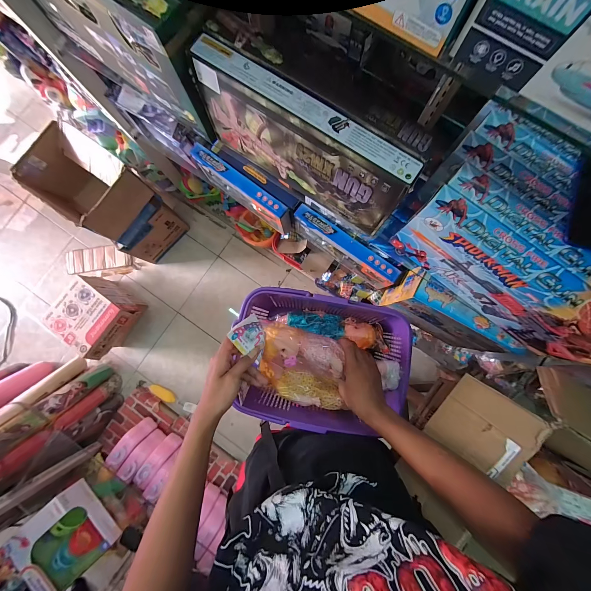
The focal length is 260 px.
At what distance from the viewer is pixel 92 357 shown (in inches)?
46.04

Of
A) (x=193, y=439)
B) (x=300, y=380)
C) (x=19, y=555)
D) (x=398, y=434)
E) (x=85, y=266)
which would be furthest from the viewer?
(x=85, y=266)

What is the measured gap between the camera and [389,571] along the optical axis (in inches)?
8.79

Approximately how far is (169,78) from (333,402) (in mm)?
750

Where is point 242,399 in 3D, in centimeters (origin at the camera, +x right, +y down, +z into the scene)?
(-11.9, 23.5, 58.2)

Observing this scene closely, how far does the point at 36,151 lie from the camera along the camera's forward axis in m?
1.03

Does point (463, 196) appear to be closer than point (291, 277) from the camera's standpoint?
Yes

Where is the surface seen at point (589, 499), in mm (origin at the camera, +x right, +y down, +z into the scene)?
(598, 415, 526)

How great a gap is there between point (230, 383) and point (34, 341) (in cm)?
163.4

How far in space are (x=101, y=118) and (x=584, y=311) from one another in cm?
170.3

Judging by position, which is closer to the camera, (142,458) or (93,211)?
(93,211)

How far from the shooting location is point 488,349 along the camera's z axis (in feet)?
2.17

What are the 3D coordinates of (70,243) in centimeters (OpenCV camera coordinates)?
(-125.1, -28.9, 143.6)

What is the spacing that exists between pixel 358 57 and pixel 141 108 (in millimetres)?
636

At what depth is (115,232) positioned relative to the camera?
3.481 ft

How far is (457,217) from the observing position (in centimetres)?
40.8

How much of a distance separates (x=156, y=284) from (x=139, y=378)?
1.711ft

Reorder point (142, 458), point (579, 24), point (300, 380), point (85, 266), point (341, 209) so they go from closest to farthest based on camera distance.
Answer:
point (579, 24)
point (341, 209)
point (300, 380)
point (142, 458)
point (85, 266)

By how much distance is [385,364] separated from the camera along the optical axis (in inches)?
23.03

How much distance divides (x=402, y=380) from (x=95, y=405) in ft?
4.71

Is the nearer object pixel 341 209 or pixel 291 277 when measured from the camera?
pixel 341 209

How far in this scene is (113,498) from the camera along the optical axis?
1.15 metres

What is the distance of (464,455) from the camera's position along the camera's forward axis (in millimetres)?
449
